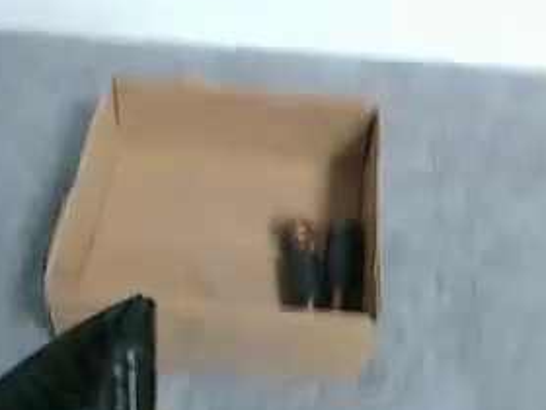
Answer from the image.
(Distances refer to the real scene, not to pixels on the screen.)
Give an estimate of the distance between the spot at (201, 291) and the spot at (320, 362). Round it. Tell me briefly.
Somewhere around 0.08m.

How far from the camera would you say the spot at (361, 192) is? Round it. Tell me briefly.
Depth: 0.50m.

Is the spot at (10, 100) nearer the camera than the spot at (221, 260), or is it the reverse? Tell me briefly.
The spot at (221, 260) sits closer.

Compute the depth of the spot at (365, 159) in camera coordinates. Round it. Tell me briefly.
I'd say 0.51m.

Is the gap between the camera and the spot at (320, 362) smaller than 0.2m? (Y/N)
N

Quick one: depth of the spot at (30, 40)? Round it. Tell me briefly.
Maybe 0.58m.

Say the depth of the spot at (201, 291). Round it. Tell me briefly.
About 0.45m from the camera.

